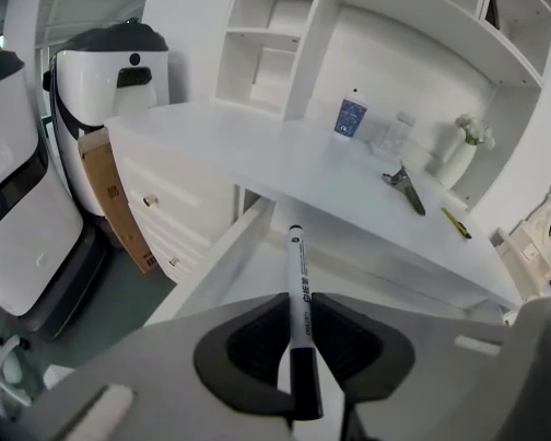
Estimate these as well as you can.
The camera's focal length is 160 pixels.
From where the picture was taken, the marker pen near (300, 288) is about 12 cm away.
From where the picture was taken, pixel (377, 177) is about 28 cm away.
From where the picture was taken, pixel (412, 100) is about 40 cm away.
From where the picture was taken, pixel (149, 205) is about 29 cm away.
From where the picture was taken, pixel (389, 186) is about 26 cm away.
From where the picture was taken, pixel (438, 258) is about 14 cm away.
